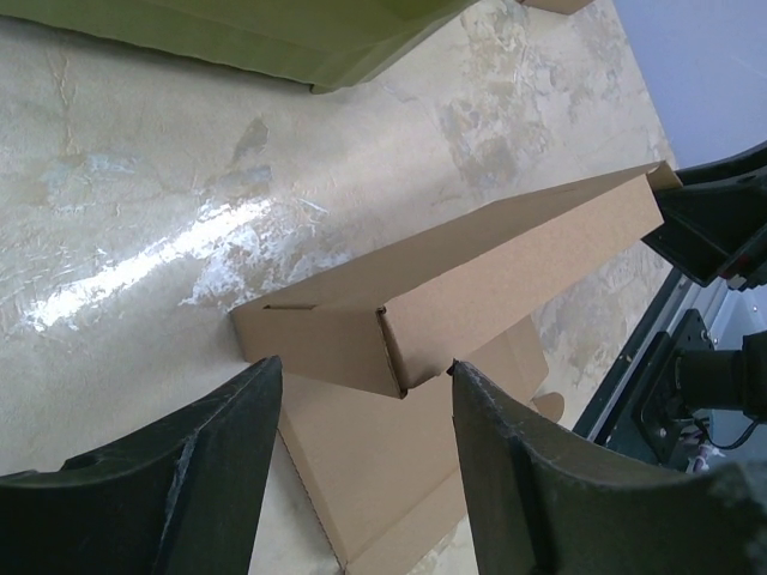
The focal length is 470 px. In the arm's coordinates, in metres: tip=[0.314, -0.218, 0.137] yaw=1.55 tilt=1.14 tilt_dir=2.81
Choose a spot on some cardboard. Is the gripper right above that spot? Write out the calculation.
Cardboard: at (379, 324)
Going straight down, the gripper lands at: (243, 375)
Error right in the image ≈ 0.001 m
Error up in the image ≈ 0.013 m
Image right, in the arm's axes = (cos(yaw), sin(yaw)) = (cos(1.55), sin(1.55)) = (0.021, 1.000)
Image up, in the arm's axes = (-sin(yaw), cos(yaw)) = (-1.000, 0.021)
Move = error right × image right + error up × image up = 0.001 × (0.021, 1.000) + 0.013 × (-1.000, 0.021) = (-0.013, 0.001) m
Goal = tip + move = (0.314, -0.218) + (-0.013, 0.001) = (0.301, -0.217) m
Distance to move = √((-0.013)² + 0.001²) = 0.013 m
Lined up (within 0.02 m)? 0.013 < 0.02, so yes
